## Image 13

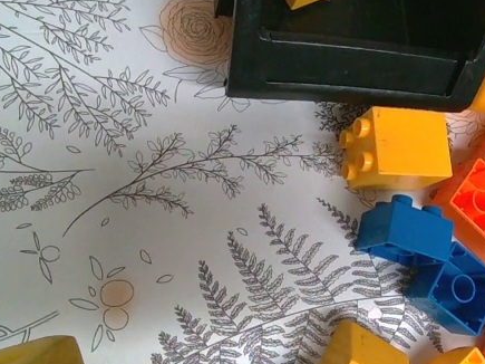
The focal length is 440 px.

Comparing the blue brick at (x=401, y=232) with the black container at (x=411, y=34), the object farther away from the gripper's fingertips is the black container.
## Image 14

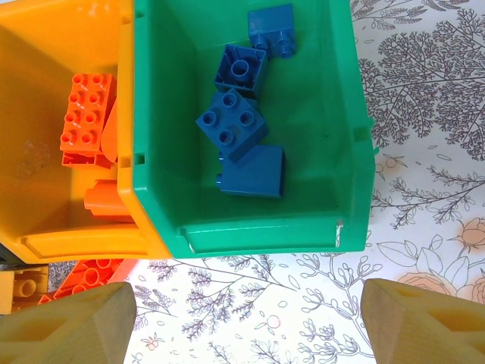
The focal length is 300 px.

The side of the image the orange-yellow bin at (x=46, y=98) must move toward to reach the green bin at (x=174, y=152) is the right.
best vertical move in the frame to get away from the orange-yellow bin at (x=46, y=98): down
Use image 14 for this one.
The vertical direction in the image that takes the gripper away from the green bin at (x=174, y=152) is down.
